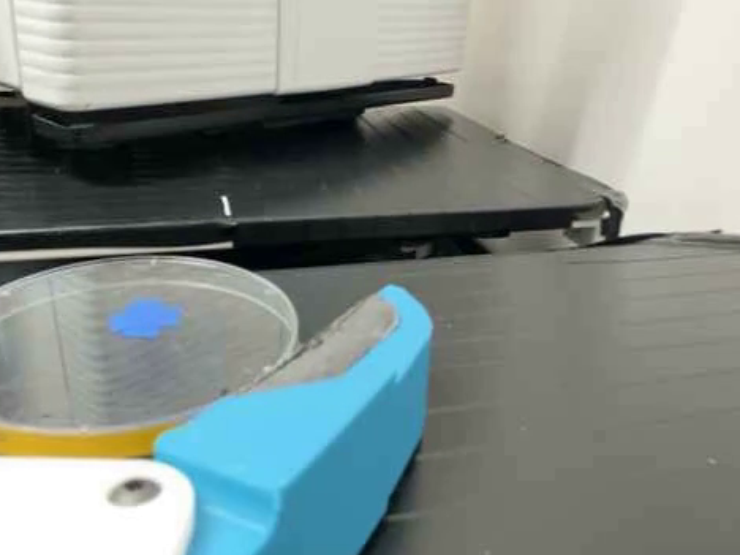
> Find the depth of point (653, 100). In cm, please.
40.5 cm
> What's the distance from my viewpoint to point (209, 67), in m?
0.357 m
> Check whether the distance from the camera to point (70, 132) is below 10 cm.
No
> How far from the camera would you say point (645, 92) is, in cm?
41.0 cm
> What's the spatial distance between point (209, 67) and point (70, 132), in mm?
78 mm
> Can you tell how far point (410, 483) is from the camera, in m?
0.151 m
